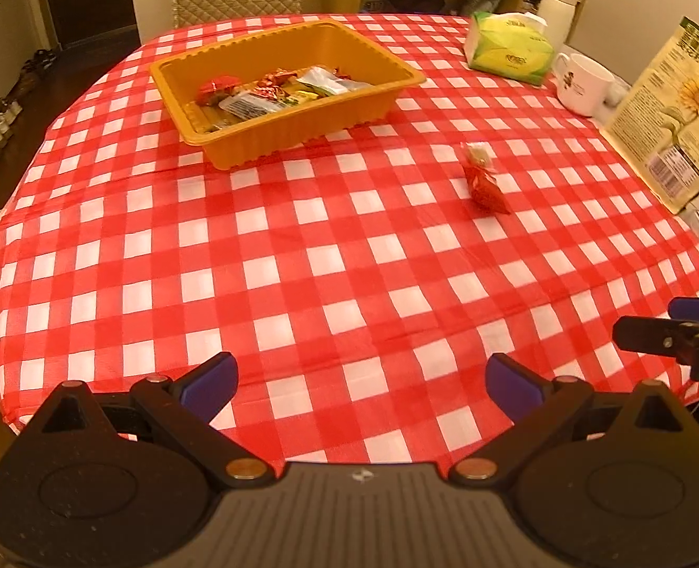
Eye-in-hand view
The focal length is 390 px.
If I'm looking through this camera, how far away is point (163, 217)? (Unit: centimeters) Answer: 33.7 centimeters, roughly.
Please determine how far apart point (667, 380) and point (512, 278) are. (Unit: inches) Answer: Straight line: 8.0 inches.
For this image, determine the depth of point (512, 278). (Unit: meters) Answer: Roughly 0.331 meters from the viewpoint.
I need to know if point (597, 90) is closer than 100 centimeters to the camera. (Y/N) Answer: Y
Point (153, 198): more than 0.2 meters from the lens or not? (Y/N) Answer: Y
